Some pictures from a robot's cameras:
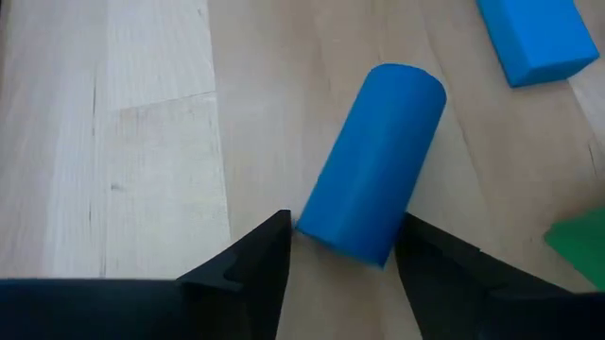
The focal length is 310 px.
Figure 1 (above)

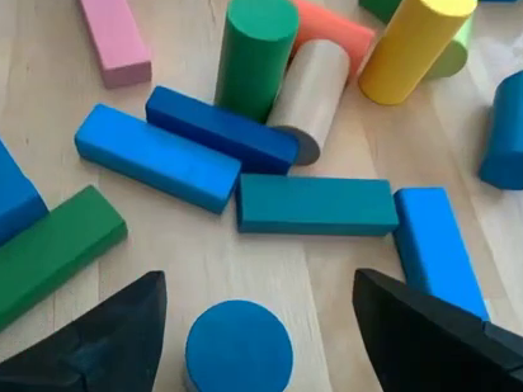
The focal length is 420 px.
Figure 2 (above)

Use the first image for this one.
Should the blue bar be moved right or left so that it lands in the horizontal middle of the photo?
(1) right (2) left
2
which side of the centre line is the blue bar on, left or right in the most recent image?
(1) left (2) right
1
